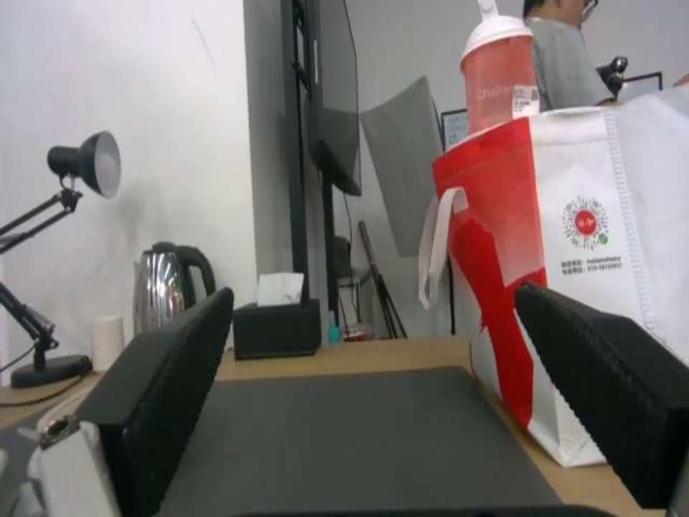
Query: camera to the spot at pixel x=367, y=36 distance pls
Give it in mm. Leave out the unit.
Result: 3019
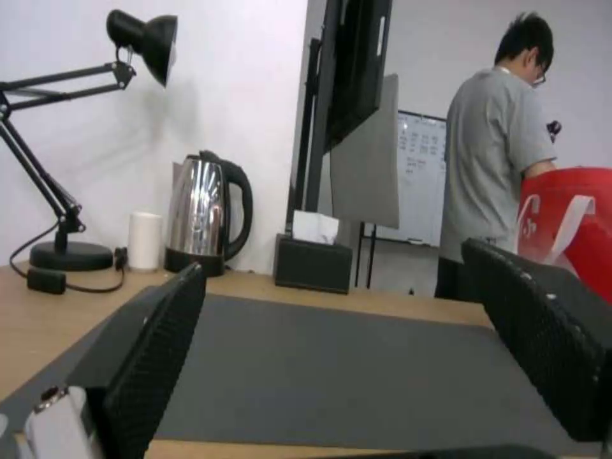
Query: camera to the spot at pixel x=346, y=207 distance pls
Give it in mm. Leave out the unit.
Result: 2094
